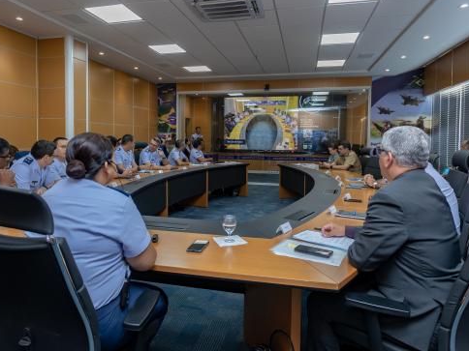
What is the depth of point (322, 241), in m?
1.777
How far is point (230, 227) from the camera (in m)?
1.904
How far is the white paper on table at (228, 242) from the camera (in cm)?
178.3
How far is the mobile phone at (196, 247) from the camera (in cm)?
168.7
